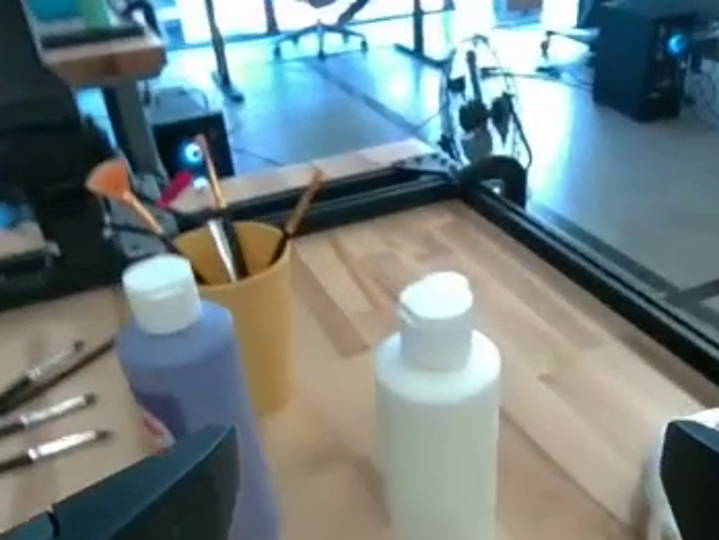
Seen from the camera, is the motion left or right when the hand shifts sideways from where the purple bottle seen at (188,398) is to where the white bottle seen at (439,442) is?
Right
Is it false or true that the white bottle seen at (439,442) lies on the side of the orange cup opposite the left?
True
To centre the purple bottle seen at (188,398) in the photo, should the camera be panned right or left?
Left
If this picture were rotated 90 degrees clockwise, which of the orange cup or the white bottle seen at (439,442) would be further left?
The white bottle
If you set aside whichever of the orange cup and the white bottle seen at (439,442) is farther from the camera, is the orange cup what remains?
No
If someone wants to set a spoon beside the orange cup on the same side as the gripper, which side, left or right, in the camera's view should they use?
Right
